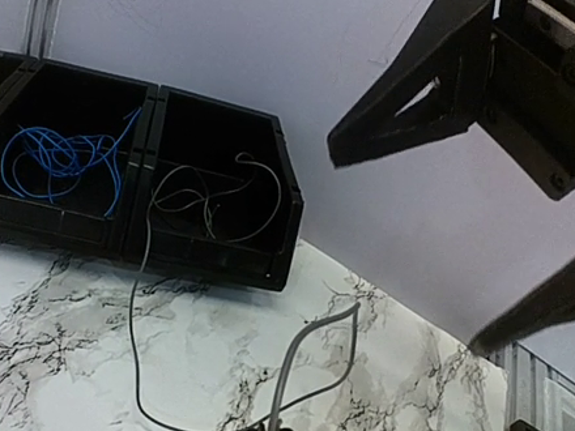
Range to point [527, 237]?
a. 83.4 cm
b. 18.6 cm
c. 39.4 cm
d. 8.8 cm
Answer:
c. 39.4 cm
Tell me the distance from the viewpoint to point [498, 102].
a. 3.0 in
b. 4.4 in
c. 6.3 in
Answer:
c. 6.3 in
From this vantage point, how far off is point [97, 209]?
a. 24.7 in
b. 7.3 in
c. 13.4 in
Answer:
c. 13.4 in
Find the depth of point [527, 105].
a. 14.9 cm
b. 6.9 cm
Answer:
a. 14.9 cm
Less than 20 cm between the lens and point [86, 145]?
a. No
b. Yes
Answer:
a. No
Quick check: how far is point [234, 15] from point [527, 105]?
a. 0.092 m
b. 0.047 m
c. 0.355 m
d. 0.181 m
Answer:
c. 0.355 m
